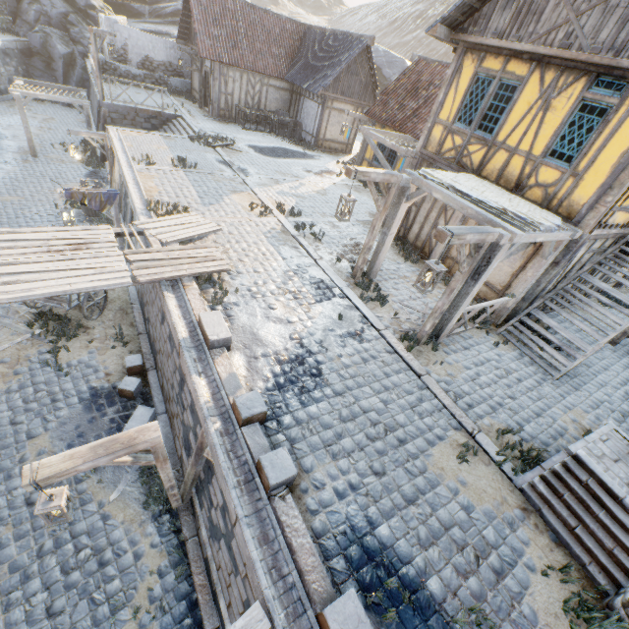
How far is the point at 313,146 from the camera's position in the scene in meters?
19.9

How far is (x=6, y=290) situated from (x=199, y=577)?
604 cm

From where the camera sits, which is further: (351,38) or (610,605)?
(351,38)

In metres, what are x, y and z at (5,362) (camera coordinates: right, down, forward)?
(-7.97, 1.23, 8.11)

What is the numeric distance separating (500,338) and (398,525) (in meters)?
6.28

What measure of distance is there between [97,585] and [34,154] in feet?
68.7

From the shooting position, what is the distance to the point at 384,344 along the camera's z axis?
7.23 metres

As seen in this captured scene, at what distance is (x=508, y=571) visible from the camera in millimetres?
4250

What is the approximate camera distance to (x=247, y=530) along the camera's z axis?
381 centimetres

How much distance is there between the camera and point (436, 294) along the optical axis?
9680 mm

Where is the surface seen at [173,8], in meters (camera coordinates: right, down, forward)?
(-13.68, -29.69, 30.50)

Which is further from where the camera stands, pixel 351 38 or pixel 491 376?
pixel 351 38

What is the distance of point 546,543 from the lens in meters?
4.68

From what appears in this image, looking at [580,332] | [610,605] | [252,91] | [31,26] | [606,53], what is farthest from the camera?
[31,26]

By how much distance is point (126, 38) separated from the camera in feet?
67.8

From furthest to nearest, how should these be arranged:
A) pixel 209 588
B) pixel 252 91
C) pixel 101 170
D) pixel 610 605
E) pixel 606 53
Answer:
1. pixel 252 91
2. pixel 101 170
3. pixel 606 53
4. pixel 209 588
5. pixel 610 605

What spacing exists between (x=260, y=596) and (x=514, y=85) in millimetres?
11765

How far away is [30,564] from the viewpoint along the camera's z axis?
18.0 feet

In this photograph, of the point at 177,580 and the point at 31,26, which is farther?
the point at 31,26

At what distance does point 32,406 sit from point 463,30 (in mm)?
14833

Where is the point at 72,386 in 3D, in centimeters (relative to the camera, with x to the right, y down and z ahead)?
(-620, 185, 805)

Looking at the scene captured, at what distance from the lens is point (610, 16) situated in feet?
20.9

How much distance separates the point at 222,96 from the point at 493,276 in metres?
19.5
